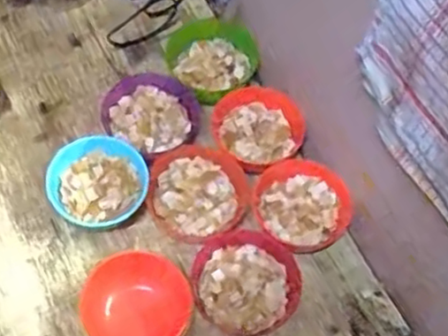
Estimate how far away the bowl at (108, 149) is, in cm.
75.9
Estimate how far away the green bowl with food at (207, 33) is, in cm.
86.3
